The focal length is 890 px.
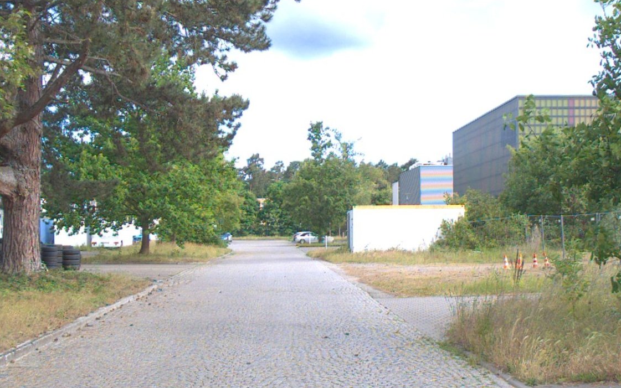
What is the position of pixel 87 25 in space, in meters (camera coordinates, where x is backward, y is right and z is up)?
(-14.92, -3.69, 2.65)

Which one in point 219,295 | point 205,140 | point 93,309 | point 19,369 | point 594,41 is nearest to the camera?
point 19,369

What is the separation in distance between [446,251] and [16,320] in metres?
35.2

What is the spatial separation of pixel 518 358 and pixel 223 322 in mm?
6453

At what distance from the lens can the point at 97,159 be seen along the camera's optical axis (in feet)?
145

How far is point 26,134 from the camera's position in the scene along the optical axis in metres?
23.0

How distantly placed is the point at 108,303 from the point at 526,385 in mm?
11985

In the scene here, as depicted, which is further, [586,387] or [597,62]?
[597,62]

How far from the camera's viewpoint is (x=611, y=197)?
10.7m

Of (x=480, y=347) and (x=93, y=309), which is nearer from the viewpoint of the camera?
(x=480, y=347)

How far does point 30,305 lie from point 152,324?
254 cm

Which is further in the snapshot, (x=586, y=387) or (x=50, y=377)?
(x=50, y=377)

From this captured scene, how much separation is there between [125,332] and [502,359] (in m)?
6.67

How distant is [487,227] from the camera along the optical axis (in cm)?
4789

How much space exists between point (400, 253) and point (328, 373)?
119ft

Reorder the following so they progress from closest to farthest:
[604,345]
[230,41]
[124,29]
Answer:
[604,345], [124,29], [230,41]

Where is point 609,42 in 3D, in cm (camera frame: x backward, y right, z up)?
(-1217, 402, 194)

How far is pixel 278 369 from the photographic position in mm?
10289

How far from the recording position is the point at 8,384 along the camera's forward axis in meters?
9.79

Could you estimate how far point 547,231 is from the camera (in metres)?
47.7

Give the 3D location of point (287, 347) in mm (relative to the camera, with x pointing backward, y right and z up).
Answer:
(-12164, -312, -2011)

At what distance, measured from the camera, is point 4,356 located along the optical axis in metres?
11.4

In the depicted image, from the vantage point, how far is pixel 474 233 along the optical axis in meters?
49.0
